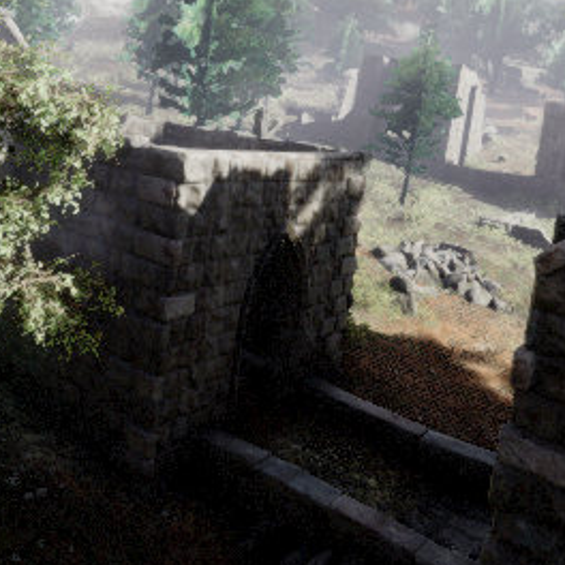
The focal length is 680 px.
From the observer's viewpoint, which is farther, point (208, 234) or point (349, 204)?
point (349, 204)

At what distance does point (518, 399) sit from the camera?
25.2 feet

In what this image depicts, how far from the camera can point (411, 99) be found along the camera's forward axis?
3147cm

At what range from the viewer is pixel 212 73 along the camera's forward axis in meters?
26.8

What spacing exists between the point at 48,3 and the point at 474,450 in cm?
3413

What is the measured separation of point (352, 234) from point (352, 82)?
40852 mm

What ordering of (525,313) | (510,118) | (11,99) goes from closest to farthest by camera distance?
(11,99) → (525,313) → (510,118)

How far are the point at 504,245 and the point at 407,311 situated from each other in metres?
11.8

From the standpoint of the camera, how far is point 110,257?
1068 cm

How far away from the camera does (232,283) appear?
37.7 ft

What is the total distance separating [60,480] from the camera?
10.6m

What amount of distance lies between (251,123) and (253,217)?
3654cm

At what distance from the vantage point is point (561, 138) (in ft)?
130

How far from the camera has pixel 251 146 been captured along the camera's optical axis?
1559 centimetres

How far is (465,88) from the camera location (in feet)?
145

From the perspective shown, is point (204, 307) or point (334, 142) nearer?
point (204, 307)

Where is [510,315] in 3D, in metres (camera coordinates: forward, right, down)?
(22.48, 6.65, 0.69)

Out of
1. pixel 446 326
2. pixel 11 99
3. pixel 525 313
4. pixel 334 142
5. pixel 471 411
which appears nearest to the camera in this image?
pixel 11 99

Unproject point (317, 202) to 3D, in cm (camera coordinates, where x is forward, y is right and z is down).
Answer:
(1317, 61, -162)

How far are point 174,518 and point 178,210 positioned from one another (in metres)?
4.55

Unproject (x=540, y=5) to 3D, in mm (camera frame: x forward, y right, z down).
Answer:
(72735, 26881, -29667)

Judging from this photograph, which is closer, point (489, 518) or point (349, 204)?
point (489, 518)

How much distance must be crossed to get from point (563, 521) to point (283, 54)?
109ft
